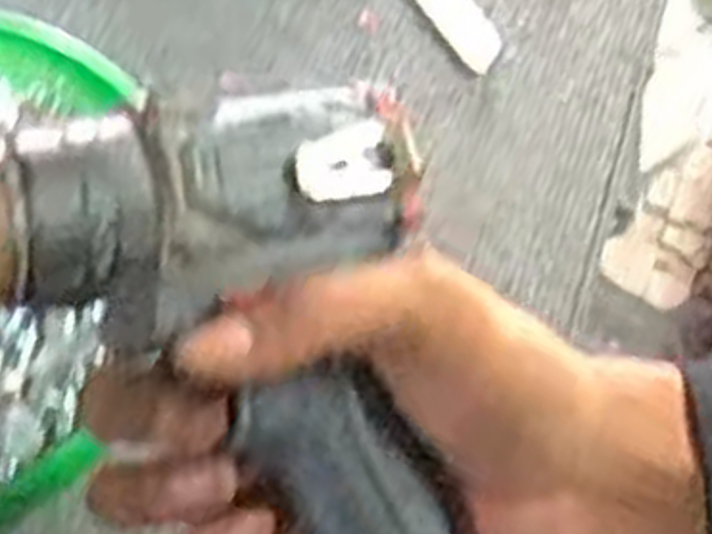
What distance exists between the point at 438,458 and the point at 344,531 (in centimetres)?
3.2

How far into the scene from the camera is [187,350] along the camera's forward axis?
0.359 m

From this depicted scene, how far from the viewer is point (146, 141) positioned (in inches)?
14.46

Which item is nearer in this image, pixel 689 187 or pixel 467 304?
pixel 467 304

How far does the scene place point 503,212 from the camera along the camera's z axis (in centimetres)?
65.8

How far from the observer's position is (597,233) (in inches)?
25.84

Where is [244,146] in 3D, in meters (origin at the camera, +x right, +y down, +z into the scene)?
(-0.028, -0.030, 0.374)

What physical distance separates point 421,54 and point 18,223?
1.204 ft

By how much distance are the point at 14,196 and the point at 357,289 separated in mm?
86

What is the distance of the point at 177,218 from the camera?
36.8 cm

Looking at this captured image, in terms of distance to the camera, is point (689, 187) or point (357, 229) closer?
point (357, 229)

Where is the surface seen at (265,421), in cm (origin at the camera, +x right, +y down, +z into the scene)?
(-2.3, 3.9, 38.4)

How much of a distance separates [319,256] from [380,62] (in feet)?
1.072

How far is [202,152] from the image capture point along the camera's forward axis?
1.208 feet

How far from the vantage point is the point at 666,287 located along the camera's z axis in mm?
1890

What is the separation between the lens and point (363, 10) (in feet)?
2.309

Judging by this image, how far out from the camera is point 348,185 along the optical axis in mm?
382

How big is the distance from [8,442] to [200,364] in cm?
16.4

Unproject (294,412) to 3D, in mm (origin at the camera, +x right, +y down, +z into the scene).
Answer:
(-16, 37, 385)

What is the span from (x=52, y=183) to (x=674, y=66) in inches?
72.25
